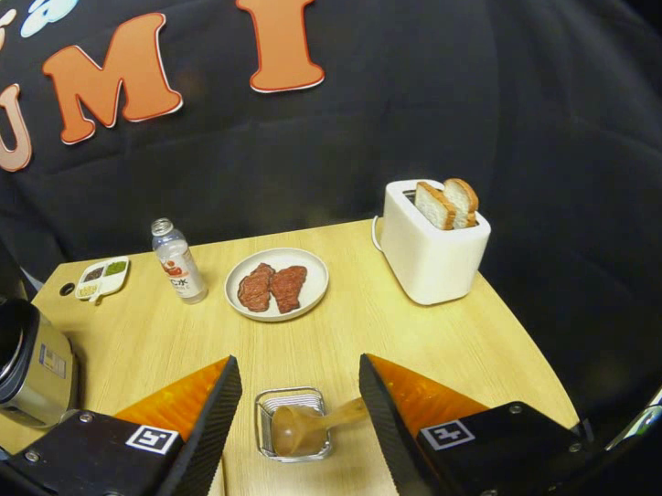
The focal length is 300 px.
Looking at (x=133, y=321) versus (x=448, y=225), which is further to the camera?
(x=133, y=321)

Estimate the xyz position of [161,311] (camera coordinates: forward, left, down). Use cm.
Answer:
(52.1, 34.3, 15.6)

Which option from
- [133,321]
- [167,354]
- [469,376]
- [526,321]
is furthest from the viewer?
[526,321]

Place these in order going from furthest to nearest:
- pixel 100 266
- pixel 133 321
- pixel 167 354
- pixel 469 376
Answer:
pixel 100 266
pixel 133 321
pixel 167 354
pixel 469 376

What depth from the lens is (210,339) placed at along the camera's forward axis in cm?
46.6

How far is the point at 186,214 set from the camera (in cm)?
71.5

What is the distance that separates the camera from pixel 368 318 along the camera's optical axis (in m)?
0.49

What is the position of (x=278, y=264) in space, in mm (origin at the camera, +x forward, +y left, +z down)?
(621, 112, 41)

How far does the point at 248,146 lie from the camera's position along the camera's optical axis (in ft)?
2.08

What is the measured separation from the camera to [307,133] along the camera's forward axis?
0.65 m

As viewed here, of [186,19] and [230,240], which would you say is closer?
[186,19]

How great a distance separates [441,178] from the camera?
79.1 centimetres

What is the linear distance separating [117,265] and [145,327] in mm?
290

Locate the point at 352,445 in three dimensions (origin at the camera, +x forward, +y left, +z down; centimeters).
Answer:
(29.6, -3.7, 28.6)

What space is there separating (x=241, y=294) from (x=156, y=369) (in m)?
0.23

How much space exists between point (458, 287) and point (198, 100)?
2.248 feet

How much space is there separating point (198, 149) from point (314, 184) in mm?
309

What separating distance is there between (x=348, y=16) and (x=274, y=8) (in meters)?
0.17

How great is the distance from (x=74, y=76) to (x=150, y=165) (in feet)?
1.18

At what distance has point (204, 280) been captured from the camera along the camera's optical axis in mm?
604

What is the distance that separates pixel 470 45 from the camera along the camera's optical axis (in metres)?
0.52

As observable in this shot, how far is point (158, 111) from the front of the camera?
20.54 inches

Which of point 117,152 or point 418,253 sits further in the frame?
point 117,152
